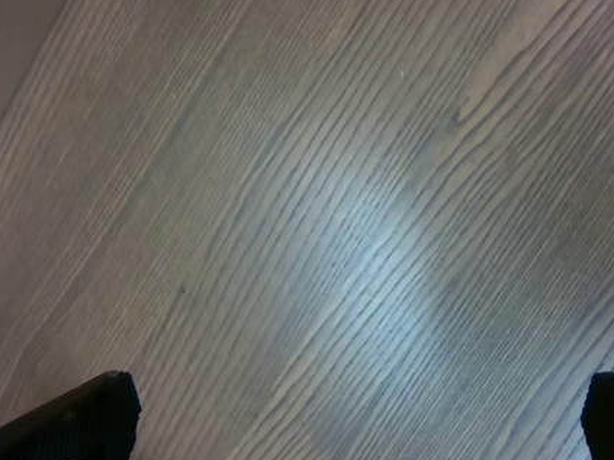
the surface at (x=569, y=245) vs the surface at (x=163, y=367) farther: the surface at (x=163, y=367)
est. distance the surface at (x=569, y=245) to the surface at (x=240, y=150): 11.0 inches
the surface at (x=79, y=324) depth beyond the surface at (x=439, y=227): 3.9 inches
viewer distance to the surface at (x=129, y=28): 17.8 inches
